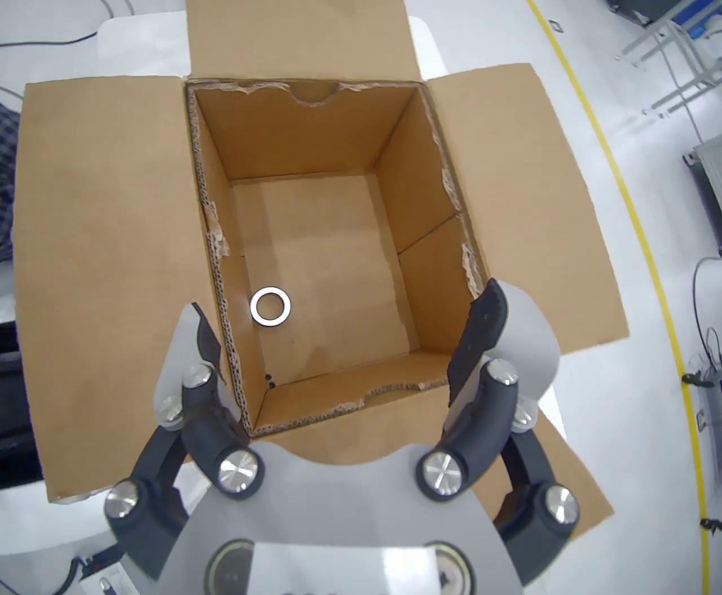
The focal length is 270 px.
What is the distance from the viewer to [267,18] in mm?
237

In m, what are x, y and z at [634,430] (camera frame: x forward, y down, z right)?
(1.254, 0.745, 1.479)

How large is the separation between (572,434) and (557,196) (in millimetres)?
1456

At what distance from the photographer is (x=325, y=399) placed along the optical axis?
0.826 ft

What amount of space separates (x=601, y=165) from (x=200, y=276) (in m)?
2.30

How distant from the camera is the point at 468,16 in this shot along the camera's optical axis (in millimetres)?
1554

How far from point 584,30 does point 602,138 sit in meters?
1.18

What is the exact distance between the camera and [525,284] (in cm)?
24.5

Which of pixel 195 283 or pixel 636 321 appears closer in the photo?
pixel 195 283

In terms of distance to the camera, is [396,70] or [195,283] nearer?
[195,283]

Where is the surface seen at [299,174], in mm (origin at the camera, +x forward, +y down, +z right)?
(392, -165, -77)

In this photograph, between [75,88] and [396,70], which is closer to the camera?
[75,88]

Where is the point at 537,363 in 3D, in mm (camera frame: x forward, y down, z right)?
(77, 22, 54)

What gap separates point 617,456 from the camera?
1.20 meters

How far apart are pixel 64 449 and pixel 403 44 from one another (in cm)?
44.4

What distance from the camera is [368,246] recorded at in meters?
0.40

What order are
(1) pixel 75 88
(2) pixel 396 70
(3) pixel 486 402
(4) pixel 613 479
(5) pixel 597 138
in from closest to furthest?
1. (3) pixel 486 402
2. (1) pixel 75 88
3. (2) pixel 396 70
4. (4) pixel 613 479
5. (5) pixel 597 138

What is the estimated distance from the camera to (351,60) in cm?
25.6

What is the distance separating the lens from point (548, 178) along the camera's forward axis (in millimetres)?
256

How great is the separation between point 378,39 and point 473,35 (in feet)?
6.39

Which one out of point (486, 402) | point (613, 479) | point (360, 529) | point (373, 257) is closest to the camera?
point (360, 529)

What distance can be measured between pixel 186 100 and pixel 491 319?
0.934 feet

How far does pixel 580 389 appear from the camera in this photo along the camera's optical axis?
48.35 inches
